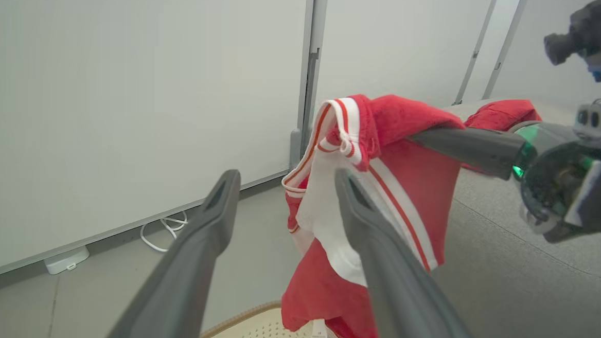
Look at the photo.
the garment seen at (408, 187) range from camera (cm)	18
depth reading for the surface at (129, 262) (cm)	66
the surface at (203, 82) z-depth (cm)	61
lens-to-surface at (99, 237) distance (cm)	63
